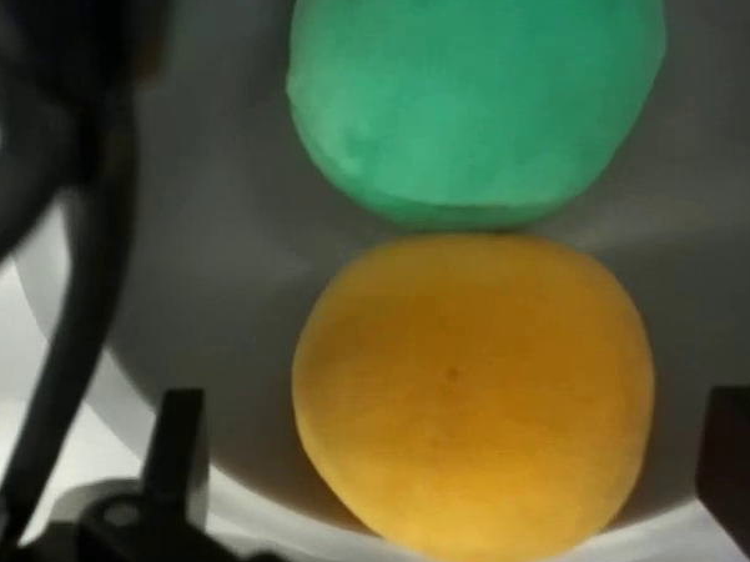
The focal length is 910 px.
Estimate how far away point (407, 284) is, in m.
0.15
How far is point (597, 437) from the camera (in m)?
0.15
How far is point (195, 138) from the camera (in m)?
0.16
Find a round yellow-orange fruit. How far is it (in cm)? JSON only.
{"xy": [471, 371], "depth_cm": 14.8}
